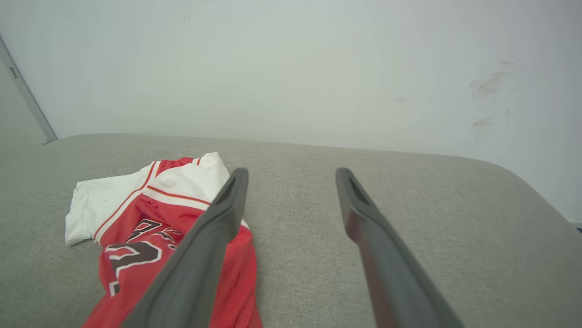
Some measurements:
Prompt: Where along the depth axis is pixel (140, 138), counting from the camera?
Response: Roughly 53.9 centimetres from the viewpoint.

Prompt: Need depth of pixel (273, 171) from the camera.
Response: 38.9 centimetres, roughly.

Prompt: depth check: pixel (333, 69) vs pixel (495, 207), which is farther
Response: It's pixel (333, 69).

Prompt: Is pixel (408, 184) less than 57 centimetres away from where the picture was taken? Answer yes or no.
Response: Yes

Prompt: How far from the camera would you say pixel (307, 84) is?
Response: The camera is 58.5 centimetres from pixel (307, 84).

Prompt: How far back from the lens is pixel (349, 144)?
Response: It's about 65.1 centimetres away.

